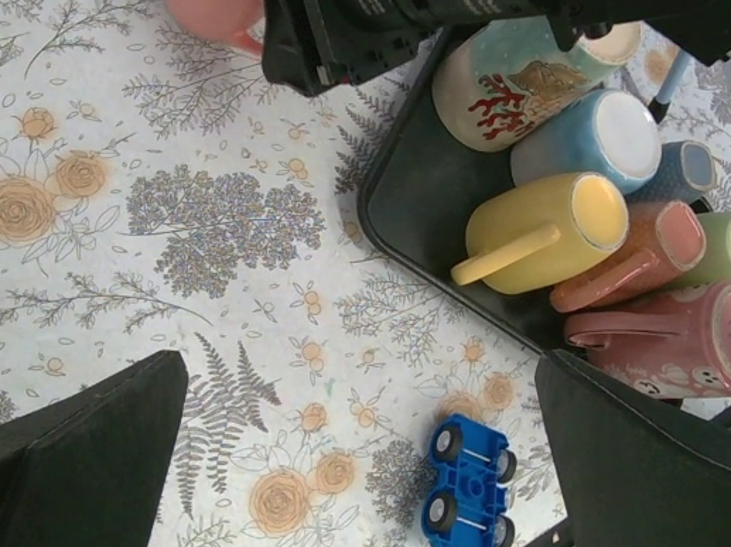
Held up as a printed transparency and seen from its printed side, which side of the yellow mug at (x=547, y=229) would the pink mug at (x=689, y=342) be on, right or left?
right
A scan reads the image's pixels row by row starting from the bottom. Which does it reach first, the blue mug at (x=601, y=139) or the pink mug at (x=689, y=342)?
the pink mug
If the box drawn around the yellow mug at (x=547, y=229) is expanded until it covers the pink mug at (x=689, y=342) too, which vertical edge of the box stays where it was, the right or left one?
left
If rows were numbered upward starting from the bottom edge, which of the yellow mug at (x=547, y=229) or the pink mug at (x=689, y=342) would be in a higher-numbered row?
the yellow mug
